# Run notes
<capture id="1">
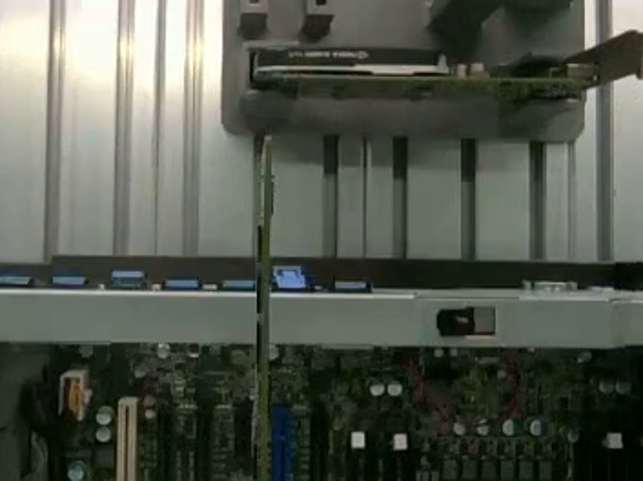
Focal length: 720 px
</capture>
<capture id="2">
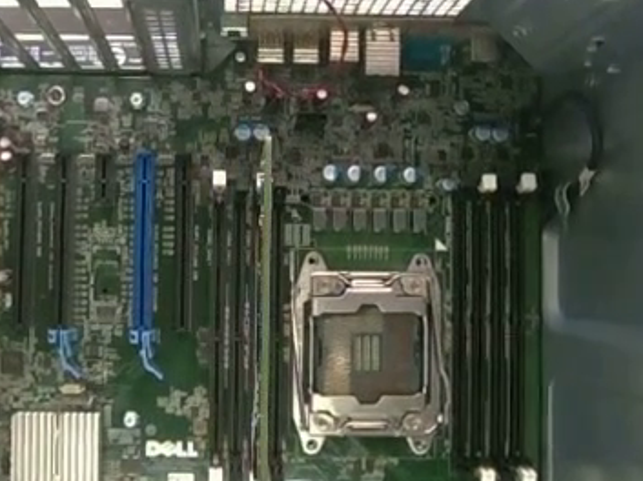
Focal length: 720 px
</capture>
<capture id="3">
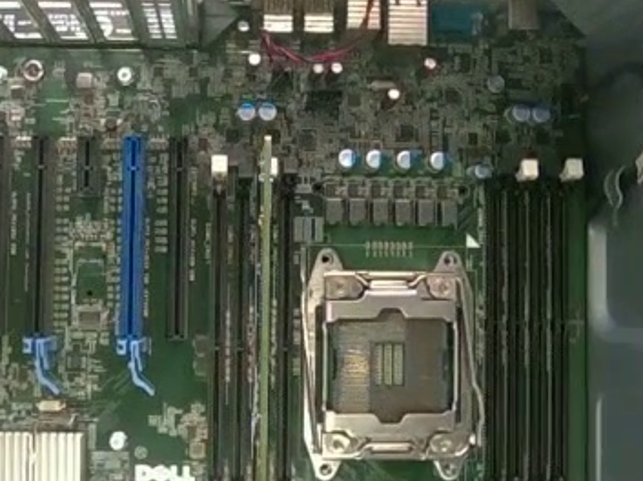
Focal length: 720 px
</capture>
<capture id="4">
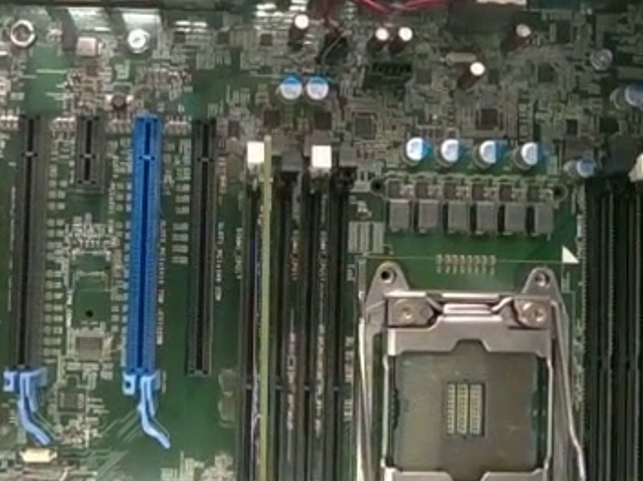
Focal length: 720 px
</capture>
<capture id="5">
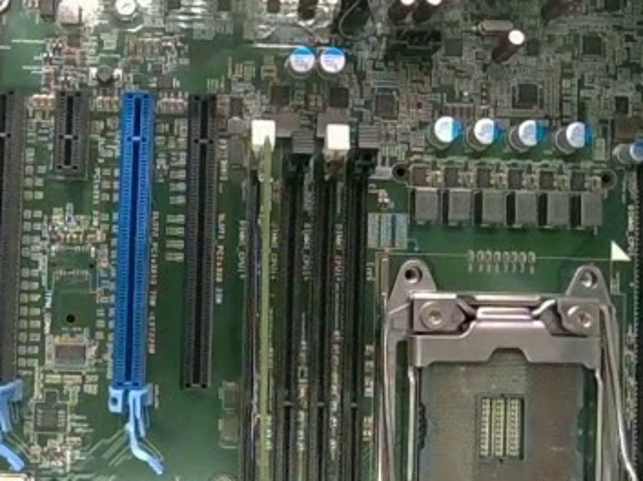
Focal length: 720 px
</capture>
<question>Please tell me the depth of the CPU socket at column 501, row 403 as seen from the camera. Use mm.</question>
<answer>232 mm.</answer>
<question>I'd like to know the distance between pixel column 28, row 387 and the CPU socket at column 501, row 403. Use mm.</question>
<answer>148 mm.</answer>
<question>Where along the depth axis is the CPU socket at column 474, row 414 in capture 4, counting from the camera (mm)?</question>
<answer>264 mm.</answer>
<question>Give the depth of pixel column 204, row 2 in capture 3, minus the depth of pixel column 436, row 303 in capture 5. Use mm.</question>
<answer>87 mm.</answer>
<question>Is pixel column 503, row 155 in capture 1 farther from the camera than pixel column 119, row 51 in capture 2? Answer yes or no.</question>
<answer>Yes.</answer>
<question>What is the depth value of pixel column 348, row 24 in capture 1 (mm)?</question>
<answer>412 mm.</answer>
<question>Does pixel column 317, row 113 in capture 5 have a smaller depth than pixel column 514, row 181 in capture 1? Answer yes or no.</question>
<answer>Yes.</answer>
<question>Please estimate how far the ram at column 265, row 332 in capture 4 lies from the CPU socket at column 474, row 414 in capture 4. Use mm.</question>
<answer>81 mm.</answer>
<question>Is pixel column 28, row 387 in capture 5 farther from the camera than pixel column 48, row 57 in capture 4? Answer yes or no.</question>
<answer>No.</answer>
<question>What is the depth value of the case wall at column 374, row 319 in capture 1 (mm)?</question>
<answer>244 mm.</answer>
